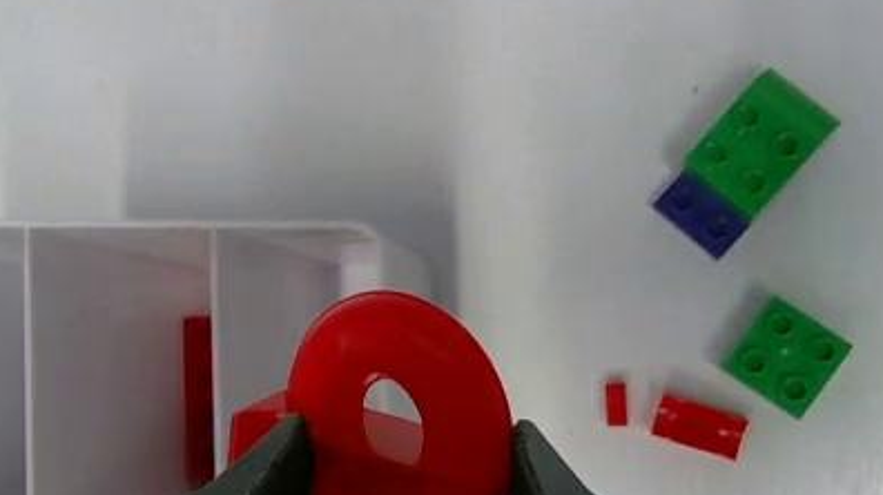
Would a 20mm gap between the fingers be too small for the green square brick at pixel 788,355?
Yes.
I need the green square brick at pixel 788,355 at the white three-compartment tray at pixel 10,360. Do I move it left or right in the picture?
Left.
